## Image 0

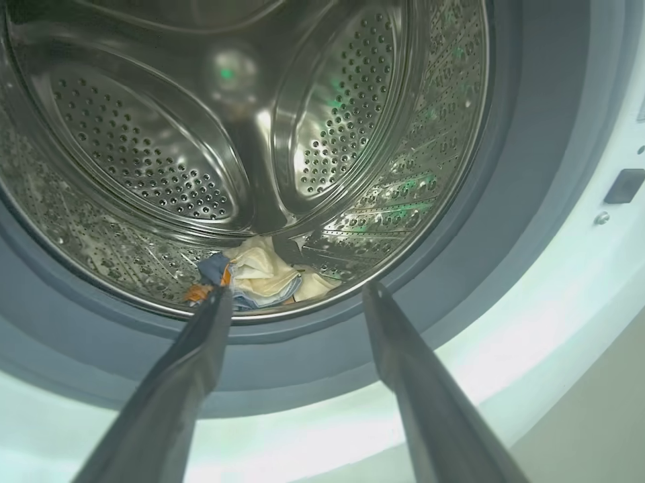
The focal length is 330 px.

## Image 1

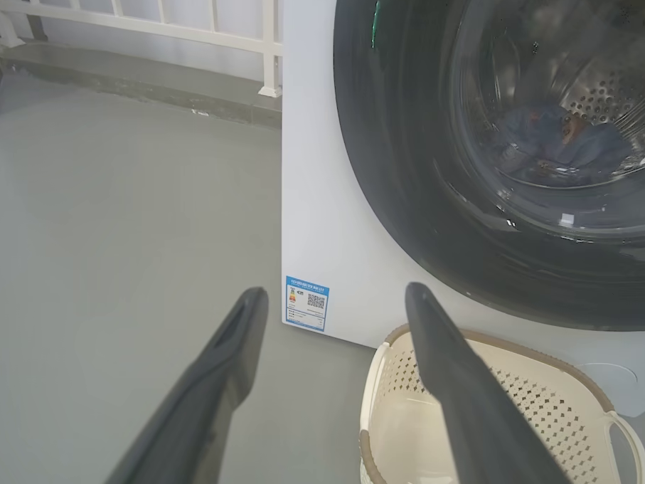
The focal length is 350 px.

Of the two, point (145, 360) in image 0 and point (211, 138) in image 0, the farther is point (211, 138) in image 0.
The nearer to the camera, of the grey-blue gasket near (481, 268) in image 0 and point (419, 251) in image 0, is the grey-blue gasket near (481, 268) in image 0.
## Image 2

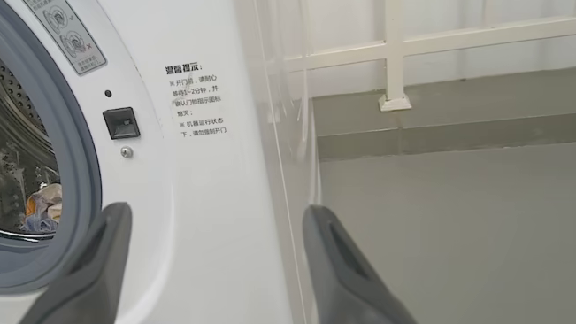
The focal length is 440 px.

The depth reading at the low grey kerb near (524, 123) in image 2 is 95.9cm.
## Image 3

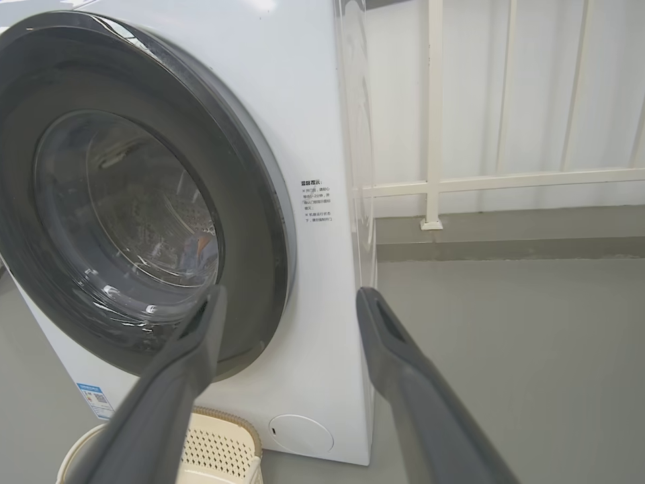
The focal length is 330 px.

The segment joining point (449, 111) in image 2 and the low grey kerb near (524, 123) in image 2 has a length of 13.6cm.
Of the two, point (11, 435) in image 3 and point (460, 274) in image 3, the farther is point (460, 274) in image 3.
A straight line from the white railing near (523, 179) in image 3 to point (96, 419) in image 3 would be 127.1cm long.
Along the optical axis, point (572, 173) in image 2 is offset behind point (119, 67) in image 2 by 65.4cm.
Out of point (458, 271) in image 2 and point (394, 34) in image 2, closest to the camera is point (458, 271) in image 2.
